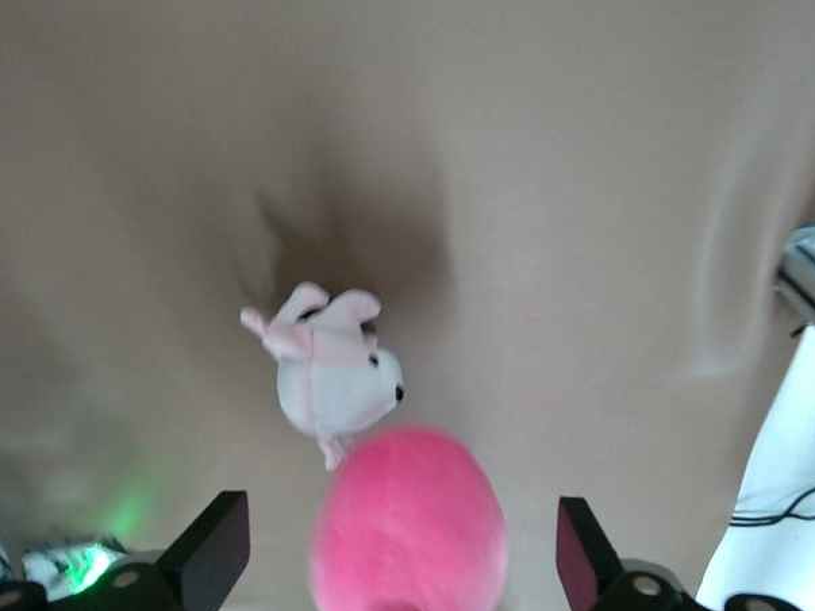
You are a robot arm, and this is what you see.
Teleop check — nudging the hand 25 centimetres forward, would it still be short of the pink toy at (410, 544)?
No.

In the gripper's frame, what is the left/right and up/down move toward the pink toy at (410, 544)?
Left 0.6 centimetres / down 8.4 centimetres.

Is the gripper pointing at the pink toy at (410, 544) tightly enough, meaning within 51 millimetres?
No.

